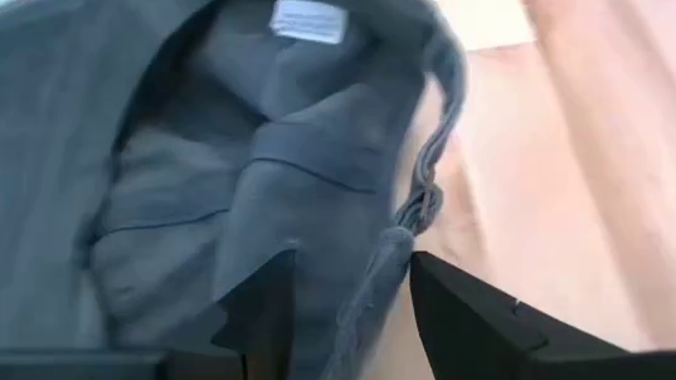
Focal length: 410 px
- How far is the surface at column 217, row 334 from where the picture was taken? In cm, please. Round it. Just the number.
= 6
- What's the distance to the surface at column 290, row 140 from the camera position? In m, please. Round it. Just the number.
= 0.13
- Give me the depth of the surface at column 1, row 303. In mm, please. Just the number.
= 138
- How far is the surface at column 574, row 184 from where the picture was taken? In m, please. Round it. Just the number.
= 0.16
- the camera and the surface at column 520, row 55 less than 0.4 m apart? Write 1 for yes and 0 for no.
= 1
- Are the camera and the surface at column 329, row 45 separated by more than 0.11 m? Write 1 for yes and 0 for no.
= 1
